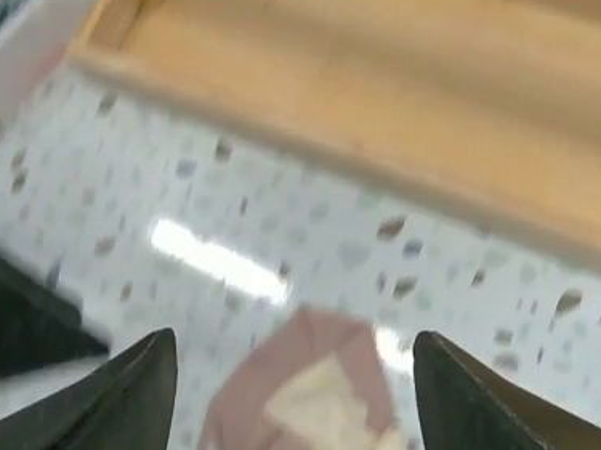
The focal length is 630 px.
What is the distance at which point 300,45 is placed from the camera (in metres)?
0.61

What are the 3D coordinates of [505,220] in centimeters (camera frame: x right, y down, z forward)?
(16.3, -0.3, 50.2)

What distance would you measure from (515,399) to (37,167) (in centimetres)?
59.6

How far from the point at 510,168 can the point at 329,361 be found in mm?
226

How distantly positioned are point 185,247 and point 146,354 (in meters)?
0.45

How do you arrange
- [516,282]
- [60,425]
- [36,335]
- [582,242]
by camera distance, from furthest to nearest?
[516,282] > [582,242] > [36,335] > [60,425]

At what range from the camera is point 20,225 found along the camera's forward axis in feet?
1.96

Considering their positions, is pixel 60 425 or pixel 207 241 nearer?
pixel 60 425

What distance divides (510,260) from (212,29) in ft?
1.17

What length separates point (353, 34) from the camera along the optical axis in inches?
23.86

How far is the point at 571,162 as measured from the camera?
541 mm

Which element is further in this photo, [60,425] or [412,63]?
[412,63]

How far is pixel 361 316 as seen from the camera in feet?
1.74

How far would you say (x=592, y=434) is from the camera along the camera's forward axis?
85mm

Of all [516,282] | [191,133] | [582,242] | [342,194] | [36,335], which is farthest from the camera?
[191,133]

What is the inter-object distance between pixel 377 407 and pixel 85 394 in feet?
1.41

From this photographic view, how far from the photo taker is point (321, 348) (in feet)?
1.72

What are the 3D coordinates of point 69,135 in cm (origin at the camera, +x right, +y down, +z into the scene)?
(-22.5, -8.7, 62.0)

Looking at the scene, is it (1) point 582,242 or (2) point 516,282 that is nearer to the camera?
(1) point 582,242

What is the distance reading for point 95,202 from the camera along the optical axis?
59.4cm

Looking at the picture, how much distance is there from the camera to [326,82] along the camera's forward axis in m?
0.59

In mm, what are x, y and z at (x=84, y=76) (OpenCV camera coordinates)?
(-212, -145, 627)

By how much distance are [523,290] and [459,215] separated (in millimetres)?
82
